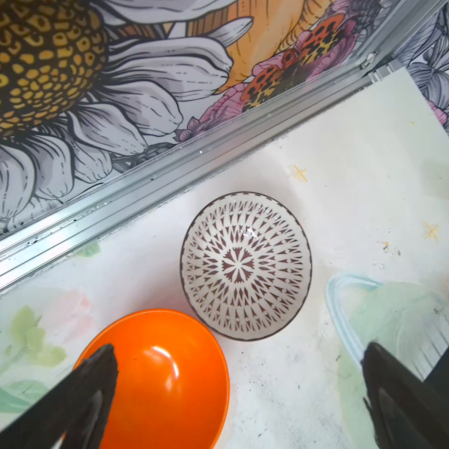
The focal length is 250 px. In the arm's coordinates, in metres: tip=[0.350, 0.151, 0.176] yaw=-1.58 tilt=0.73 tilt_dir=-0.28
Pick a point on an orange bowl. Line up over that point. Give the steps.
Orange bowl: at (170, 388)
Going straight down, the gripper lands at: (205, 319)
Error right in the image ≈ -0.024 m
Error up in the image ≈ -0.058 m
Image right, in the arm's axes = (cos(yaw), sin(yaw)) = (cos(-1.58), sin(-1.58)) = (-0.009, -1.000)
Image up, in the arm's axes = (-sin(yaw), cos(yaw)) = (1.000, -0.009)
Move = error right × image right + error up × image up = -0.024 × (-0.009, -1.000) + (-0.058) × (1.000, -0.009) = (-0.058, 0.025) m
Target = tip + move = (0.350, 0.151) + (-0.058, 0.025) = (0.292, 0.176) m
Length of the move = √((-0.058)² + 0.025²) = 0.063 m
Lined up to begin with (within 0.02 m)? 0.063 ≥ 0.02, so no
